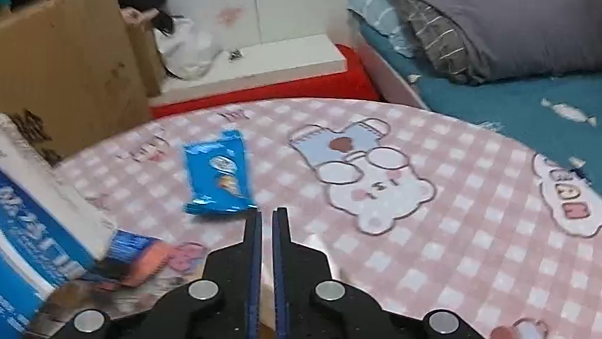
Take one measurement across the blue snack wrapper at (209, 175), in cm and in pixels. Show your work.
Actual size ≈ 4.5 cm
Edge pixels: (188, 179), (247, 169)
Apparent size = sqrt((247 - 188)^2 + (179 - 169)^2) = 60 px
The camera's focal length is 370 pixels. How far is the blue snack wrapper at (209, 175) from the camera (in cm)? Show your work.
Depth = focal length * actual size / apparent size = 370 * 4.5 / 60 = 27.8 cm
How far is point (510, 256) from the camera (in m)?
0.169
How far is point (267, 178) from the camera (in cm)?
27.2
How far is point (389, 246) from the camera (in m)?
0.199
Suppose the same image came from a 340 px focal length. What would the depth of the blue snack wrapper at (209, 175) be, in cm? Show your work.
Depth = focal length * actual size / apparent size = 340 * 4.5 / 60 = 25.5 cm
